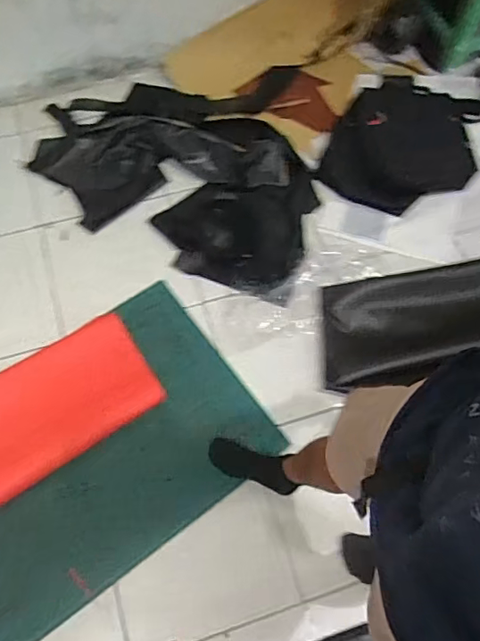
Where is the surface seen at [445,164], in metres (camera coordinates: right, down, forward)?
(0.666, -0.504, 1.726)

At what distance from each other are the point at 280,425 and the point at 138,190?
2.857ft

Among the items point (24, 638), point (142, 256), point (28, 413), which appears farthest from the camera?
point (142, 256)

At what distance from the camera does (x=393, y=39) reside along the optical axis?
189.6 cm

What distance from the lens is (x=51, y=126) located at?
173.8cm

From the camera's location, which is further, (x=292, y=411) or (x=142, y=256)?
(x=142, y=256)

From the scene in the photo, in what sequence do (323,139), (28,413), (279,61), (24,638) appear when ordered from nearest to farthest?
(24,638) < (28,413) < (323,139) < (279,61)

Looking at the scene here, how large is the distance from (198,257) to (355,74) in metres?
0.985

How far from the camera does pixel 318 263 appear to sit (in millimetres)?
1531

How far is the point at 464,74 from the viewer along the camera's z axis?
188.2 cm

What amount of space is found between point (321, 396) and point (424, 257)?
1.779ft

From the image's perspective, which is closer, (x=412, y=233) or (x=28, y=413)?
(x=28, y=413)

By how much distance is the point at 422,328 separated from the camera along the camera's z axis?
1.464m

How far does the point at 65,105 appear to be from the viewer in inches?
72.32

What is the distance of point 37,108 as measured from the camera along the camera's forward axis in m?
1.794

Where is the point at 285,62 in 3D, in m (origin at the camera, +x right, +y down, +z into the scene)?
(0.180, -1.013, 2.085)

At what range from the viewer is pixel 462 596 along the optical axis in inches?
14.72

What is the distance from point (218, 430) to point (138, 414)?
0.678 ft

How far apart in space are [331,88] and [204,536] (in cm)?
155.5

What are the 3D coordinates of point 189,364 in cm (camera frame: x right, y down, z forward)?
(-13.6, 11.9, 141.6)

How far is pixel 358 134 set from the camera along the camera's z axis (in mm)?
1733

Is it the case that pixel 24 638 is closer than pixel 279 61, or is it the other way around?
pixel 24 638

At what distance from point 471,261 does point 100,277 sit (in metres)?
1.088
